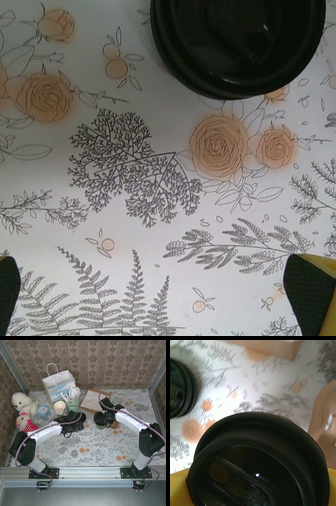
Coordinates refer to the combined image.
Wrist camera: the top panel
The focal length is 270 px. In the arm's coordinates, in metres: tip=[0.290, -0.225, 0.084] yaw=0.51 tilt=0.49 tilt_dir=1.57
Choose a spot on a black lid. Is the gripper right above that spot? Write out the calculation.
Black lid: pixel (238, 42)
Going straight down, the gripper lands at: (120, 223)
Error right in the image ≈ 0.064 m
Error up in the image ≈ 0.102 m
Image right, in the arm's axes = (cos(yaw), sin(yaw)) = (cos(0.51), sin(0.51)) = (0.873, 0.488)
Image up, in the arm's axes = (-sin(yaw), cos(yaw)) = (-0.488, 0.873)
Move = error right · image right + error up · image up = 0.064 · (0.873, 0.488) + 0.102 · (-0.488, 0.873) = (0.006, 0.120) m
Goal = tip + move = (0.290, -0.225) + (0.006, 0.120) = (0.296, -0.105) m
Distance to move = √(0.006² + 0.120²) = 0.120 m
Lined up (within 0.02 m)? 0.120 ≥ 0.02, so no
